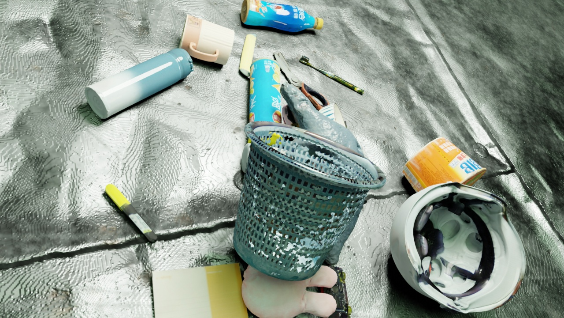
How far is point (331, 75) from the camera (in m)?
1.024
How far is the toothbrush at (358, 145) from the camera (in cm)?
89.7
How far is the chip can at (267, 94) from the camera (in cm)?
85.9
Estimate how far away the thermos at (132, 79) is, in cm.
78.7
